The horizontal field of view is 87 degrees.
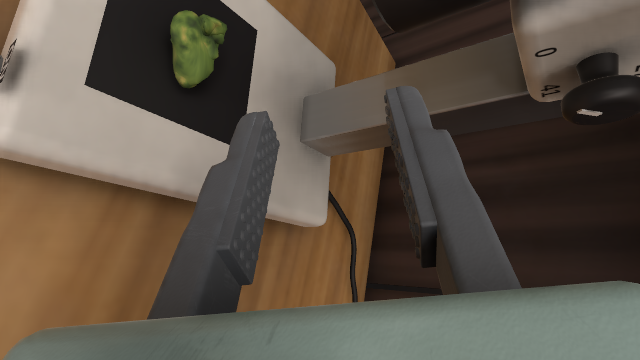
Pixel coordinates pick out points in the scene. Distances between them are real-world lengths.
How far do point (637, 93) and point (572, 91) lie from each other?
18 mm

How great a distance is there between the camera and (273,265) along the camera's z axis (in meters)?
0.280

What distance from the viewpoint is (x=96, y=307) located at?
0.174 meters

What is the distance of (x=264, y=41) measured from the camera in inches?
9.70

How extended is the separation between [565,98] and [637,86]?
2.0cm

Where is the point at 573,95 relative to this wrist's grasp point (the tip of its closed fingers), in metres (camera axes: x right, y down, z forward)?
(0.091, -0.001, -0.005)

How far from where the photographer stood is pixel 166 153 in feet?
0.578

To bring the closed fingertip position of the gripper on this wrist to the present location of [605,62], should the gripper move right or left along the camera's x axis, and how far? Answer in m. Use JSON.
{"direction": "right", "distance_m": 0.103}

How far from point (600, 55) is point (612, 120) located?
0.025 meters

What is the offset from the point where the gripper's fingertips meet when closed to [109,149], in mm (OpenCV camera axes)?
(-99, 16, 22)

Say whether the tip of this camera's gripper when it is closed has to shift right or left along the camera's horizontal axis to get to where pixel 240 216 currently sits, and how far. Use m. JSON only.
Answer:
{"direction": "left", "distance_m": 0.023}

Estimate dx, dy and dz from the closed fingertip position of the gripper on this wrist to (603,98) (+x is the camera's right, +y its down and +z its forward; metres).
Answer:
(0.096, 0.002, -0.012)

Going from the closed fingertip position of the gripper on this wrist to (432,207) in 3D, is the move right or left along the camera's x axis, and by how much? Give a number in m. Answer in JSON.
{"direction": "right", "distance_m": 0.020}

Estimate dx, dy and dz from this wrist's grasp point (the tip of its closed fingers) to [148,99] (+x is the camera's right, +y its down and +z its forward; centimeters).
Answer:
(-8.9, -1.0, 3.9)

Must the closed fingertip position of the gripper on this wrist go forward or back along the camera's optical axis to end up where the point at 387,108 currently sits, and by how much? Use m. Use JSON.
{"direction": "back", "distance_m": 0.024}

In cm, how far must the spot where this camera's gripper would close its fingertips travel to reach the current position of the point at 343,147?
14.1

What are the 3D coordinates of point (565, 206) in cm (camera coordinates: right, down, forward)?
(23.5, 2.5, 32.7)

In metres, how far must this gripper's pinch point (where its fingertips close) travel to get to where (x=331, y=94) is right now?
0.133

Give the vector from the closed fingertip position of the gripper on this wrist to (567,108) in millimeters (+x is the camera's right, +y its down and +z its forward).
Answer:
(91, 3, -1)

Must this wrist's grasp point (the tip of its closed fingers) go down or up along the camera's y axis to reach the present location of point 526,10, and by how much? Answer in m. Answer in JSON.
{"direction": "up", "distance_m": 0.030}
